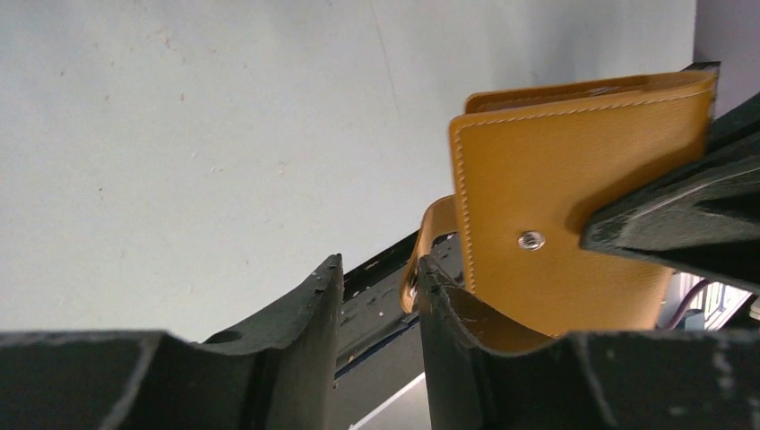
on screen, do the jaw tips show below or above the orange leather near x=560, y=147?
below
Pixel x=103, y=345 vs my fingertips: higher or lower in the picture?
lower
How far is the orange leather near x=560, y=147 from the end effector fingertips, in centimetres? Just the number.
7.6
